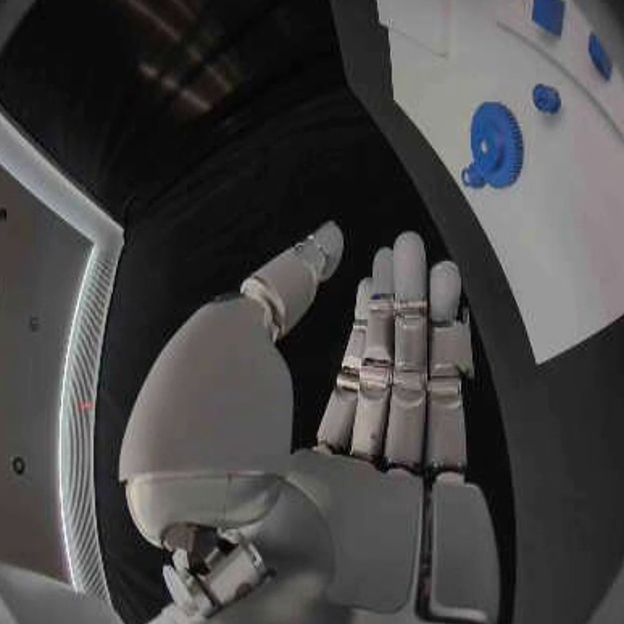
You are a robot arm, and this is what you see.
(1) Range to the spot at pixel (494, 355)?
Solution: 0.24 meters.
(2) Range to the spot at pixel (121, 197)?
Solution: 1.06 meters.
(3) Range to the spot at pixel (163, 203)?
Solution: 1.22 meters.
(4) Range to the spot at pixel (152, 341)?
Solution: 0.92 meters.
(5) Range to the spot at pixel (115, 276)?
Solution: 1.26 meters.
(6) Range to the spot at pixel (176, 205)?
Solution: 1.16 meters.
